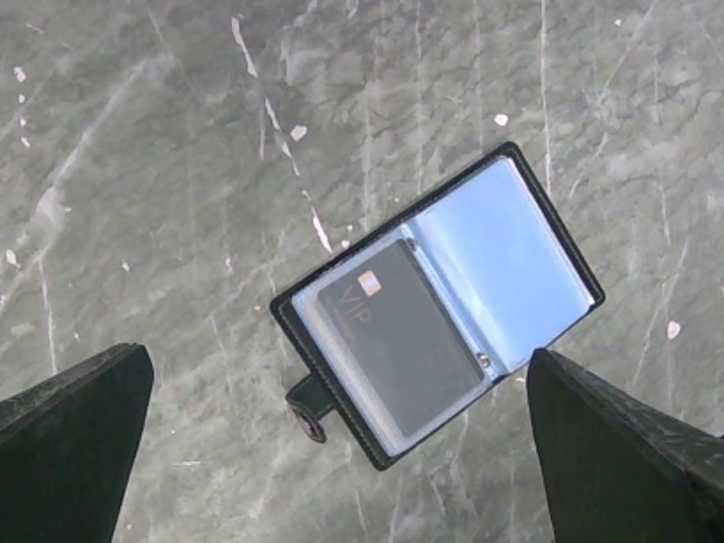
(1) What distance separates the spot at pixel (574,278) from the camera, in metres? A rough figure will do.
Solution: 0.38m
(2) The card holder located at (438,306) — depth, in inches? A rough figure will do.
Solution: 14in
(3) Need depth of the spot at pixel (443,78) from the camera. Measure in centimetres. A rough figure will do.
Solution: 37cm
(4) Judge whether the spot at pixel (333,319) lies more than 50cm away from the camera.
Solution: no
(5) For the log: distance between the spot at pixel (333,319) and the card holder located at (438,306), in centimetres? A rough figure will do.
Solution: 6cm
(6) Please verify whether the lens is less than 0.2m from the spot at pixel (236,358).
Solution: no
